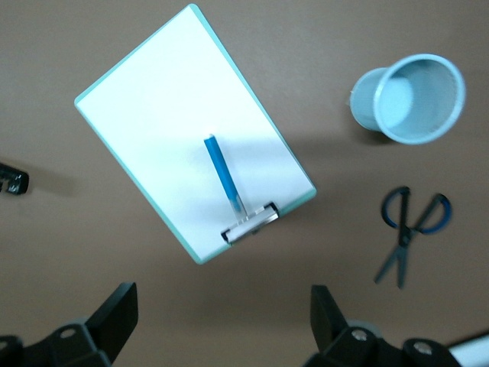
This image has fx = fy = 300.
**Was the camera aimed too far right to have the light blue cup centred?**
no

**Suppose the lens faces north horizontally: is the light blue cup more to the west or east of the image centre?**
east

